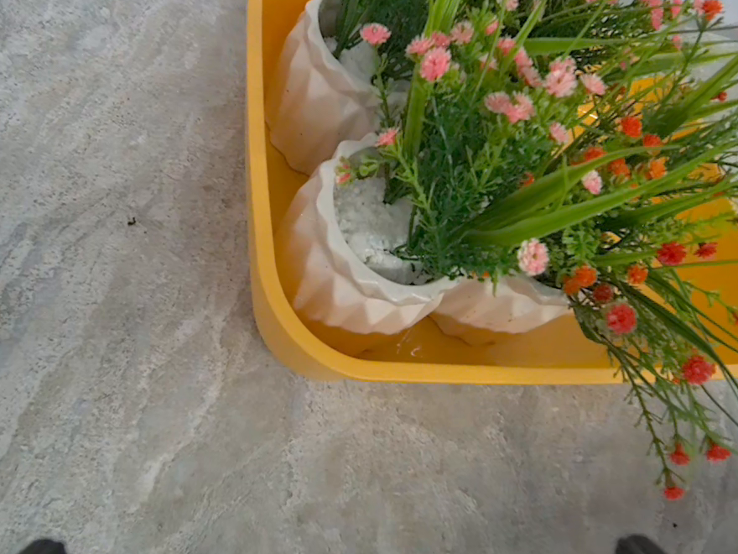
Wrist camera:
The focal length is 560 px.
Please estimate how far the spot at pixel (356, 35) lies from the spot at pixel (448, 525).
(1) 10 in
(2) 20 in
(3) 40 in
Answer: 1
Please estimate how far the spot at pixel (212, 546) lies from the spot at pixel (446, 405).
(1) 3 in
(2) 6 in
(3) 1 in
Answer: 2
Please estimate how far the spot at pixel (360, 506) lies from the spot at pixel (281, 116).
(1) 12 in
(2) 8 in
(3) 5 in
Answer: 2
Which object lies further away from the lens, the spot at pixel (446, 405) or the spot at pixel (267, 321)?
(1) the spot at pixel (446, 405)
(2) the spot at pixel (267, 321)
Answer: 1
camera to the spot at pixel (281, 116) distance pls
(1) 8 in
(2) 13 in
Answer: 2
